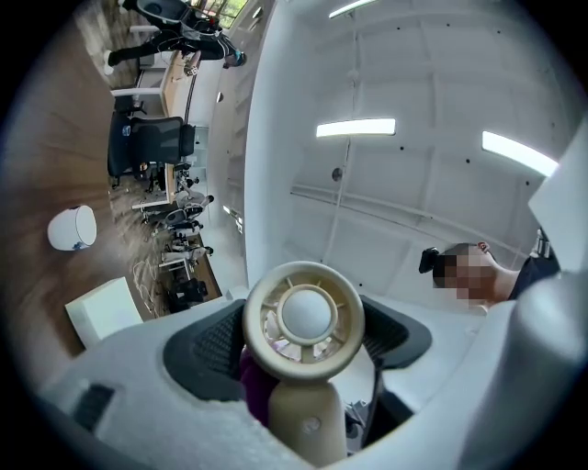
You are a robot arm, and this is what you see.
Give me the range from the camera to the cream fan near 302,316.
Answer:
~0.06 m
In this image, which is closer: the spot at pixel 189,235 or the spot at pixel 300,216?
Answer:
The spot at pixel 300,216
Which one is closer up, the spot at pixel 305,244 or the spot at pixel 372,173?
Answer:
The spot at pixel 372,173
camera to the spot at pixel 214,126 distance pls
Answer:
~3.87 m
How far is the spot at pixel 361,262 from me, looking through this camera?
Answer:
~2.60 m
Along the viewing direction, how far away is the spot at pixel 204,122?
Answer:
~3.63 m
